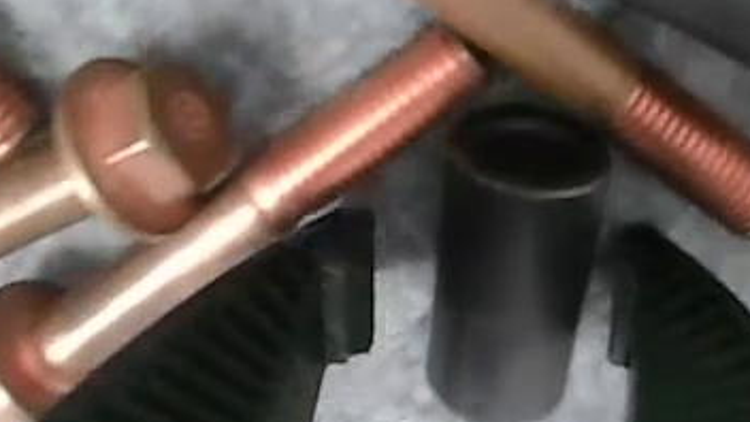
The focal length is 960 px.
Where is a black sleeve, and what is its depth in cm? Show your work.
Pixel: (516, 258)
Edges: (437, 255), (591, 272)
Apparent span = √((591 - 437)² + (272 - 255)²) = 155 px
Real span ≈ 1.7 cm
Depth = focal length × real span / apparent span = 960 × 1.7 / 155 = 10.5 cm
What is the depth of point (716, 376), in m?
0.10
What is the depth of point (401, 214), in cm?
12.1
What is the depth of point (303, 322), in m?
0.11
